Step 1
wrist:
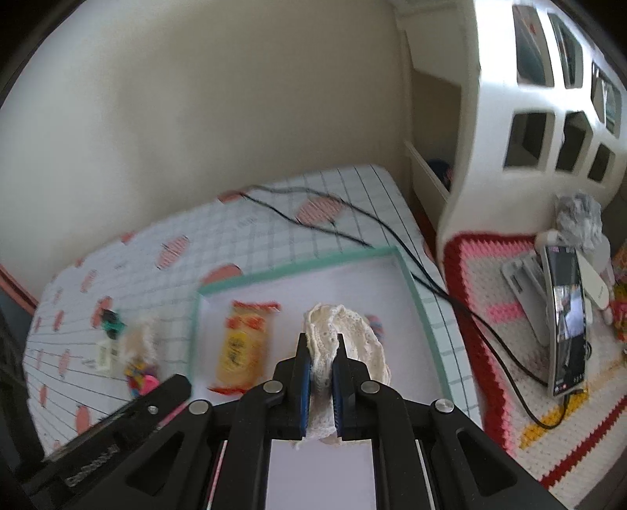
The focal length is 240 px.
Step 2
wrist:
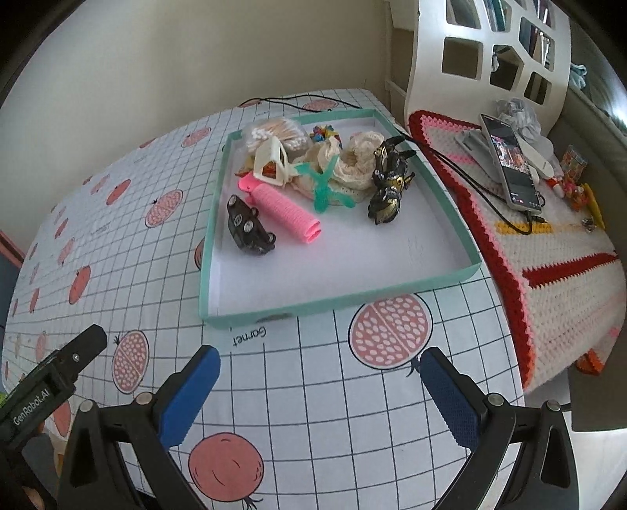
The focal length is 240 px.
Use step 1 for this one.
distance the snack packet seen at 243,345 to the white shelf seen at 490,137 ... 266 mm
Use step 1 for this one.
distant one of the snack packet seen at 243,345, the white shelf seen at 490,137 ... the snack packet
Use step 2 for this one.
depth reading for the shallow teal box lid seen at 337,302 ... 166 mm
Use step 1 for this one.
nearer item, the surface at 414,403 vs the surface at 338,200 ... the surface at 414,403
